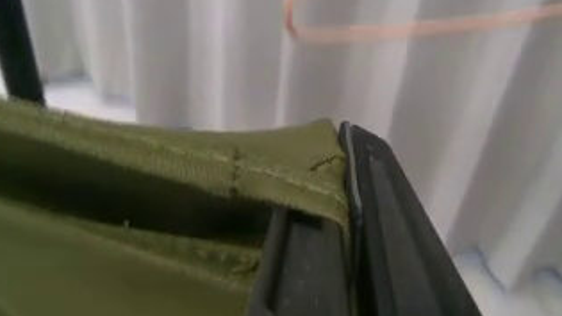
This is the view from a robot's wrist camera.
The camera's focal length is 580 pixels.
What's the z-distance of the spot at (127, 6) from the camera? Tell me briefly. Looks like 4.5 ft.
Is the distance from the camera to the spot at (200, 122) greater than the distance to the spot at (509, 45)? Yep
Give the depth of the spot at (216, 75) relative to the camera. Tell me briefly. 4.7 ft from the camera.
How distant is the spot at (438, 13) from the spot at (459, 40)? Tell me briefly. Approximately 0.2 ft.
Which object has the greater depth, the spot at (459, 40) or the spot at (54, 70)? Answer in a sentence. The farther one is the spot at (54, 70).
